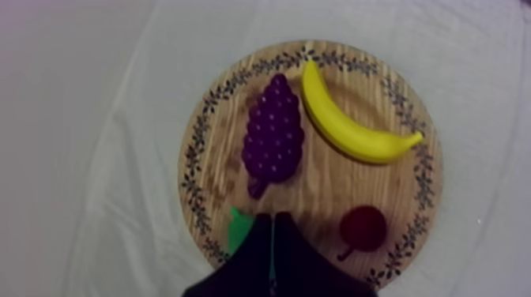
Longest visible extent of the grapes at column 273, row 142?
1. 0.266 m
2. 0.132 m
2
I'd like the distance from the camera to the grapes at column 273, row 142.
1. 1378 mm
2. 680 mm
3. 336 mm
3
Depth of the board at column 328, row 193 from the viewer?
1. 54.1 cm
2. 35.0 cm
2
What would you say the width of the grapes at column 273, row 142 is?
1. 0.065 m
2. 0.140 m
1
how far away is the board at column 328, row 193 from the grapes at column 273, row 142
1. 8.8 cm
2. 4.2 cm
1
